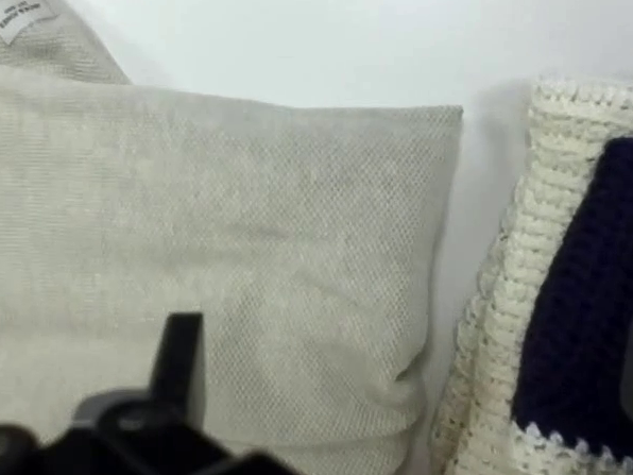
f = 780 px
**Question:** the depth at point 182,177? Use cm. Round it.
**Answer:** ~33 centimeters

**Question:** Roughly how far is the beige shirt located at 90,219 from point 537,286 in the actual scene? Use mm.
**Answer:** ~202 millimeters

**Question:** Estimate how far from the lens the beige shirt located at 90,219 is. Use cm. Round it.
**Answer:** ~35 centimeters

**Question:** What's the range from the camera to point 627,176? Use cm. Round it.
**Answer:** ~30 centimeters

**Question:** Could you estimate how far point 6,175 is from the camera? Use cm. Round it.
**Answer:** ~36 centimeters

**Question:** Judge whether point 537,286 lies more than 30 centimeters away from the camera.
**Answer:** Yes

